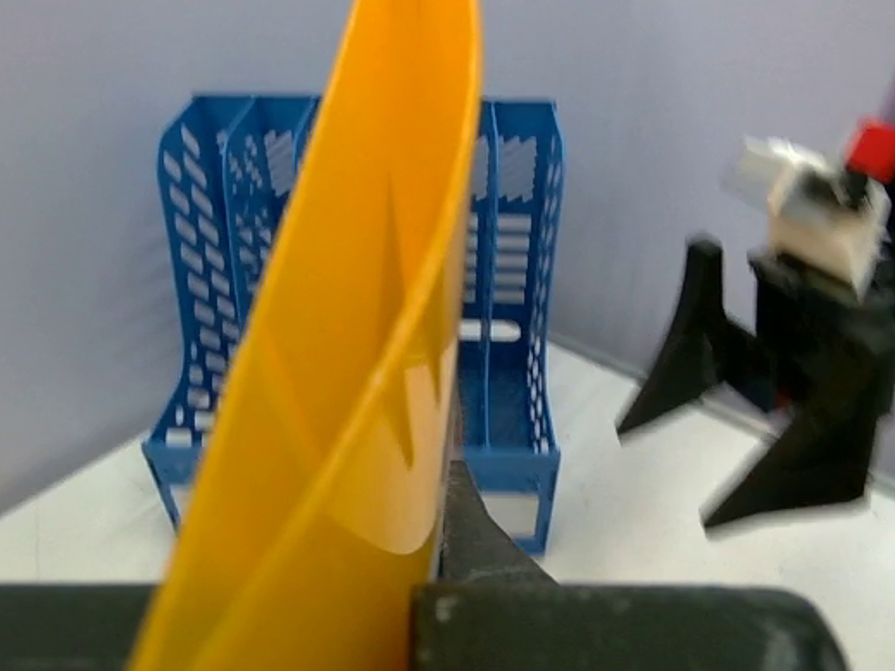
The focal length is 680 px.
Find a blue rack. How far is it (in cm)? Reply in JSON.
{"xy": [514, 361], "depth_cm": 73.2}
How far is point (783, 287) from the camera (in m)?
0.34
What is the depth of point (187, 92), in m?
0.60
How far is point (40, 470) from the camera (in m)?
0.64
